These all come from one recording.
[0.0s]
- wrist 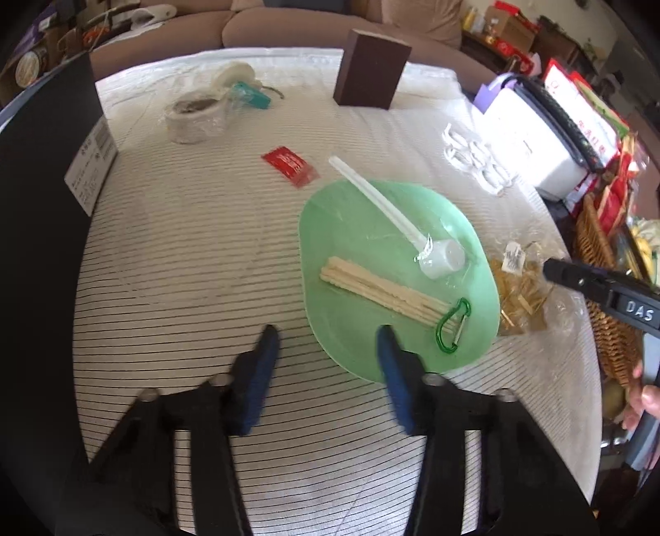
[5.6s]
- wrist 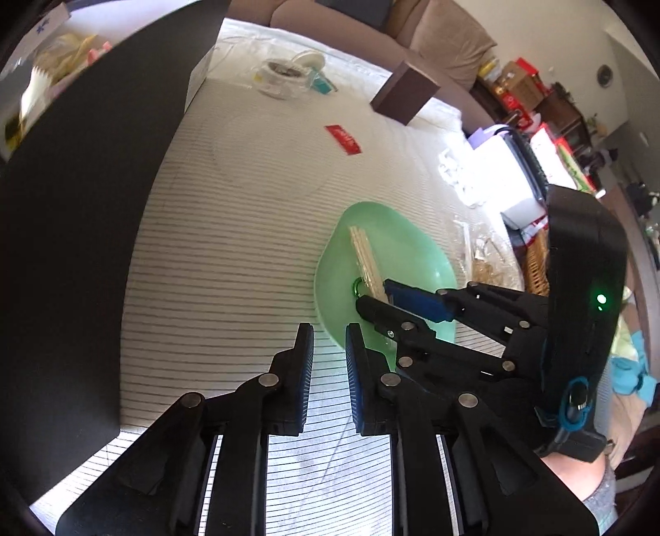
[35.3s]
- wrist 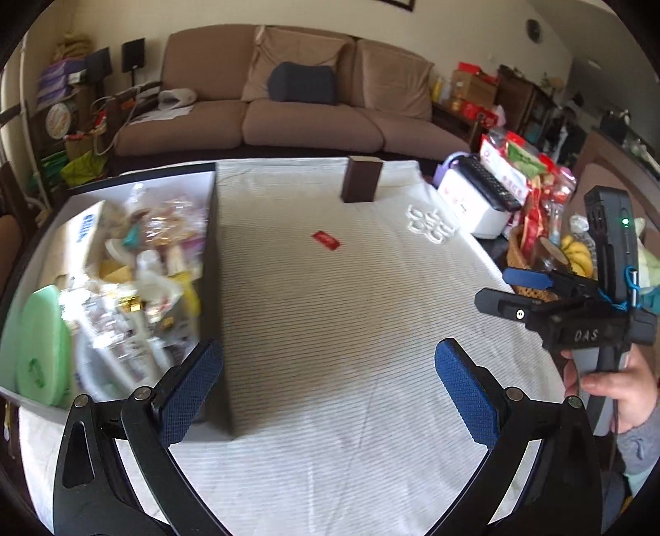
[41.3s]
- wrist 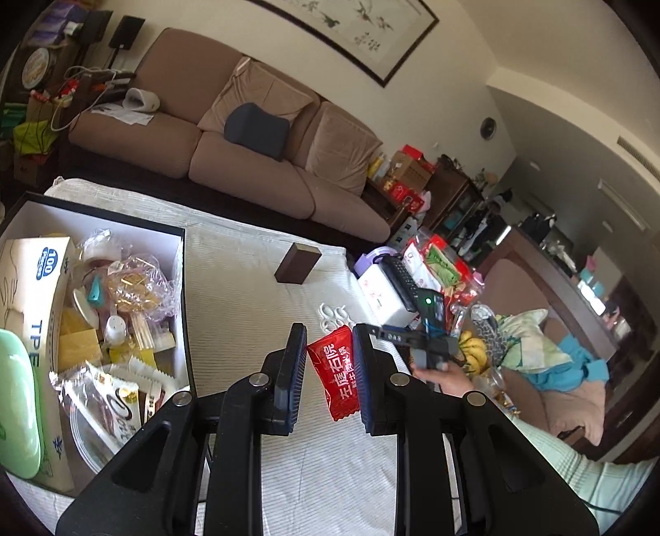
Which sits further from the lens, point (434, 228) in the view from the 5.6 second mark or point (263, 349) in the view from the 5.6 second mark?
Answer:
Point (434, 228) in the view from the 5.6 second mark
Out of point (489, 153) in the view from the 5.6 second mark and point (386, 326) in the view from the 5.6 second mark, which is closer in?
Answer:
Point (386, 326) in the view from the 5.6 second mark
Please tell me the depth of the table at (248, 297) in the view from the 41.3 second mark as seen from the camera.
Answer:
46.5 cm
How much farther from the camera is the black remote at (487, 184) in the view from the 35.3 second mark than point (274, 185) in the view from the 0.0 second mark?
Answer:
27.8 cm
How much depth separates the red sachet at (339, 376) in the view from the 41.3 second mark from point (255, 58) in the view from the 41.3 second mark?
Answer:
107.5 cm
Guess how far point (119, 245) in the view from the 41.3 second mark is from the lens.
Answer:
26.9 cm
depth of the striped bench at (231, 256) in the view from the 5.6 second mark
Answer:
15.6 cm
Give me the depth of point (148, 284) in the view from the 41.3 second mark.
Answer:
24.1 cm
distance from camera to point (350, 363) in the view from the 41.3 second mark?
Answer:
11.5 cm
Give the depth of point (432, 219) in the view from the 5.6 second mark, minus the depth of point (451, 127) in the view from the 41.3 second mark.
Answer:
-197.9 cm
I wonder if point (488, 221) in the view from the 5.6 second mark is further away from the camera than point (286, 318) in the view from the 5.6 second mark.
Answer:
Yes
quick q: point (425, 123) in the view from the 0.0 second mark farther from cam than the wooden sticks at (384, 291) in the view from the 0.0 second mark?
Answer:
Yes
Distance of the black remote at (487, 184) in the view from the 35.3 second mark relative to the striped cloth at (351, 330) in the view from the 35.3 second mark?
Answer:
43.6 cm
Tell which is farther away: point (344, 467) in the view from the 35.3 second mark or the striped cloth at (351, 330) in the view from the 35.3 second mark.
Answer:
The striped cloth at (351, 330) in the view from the 35.3 second mark
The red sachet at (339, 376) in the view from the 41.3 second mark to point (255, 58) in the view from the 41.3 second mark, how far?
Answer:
182.5 cm
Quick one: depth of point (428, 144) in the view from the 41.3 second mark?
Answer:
231.6 cm
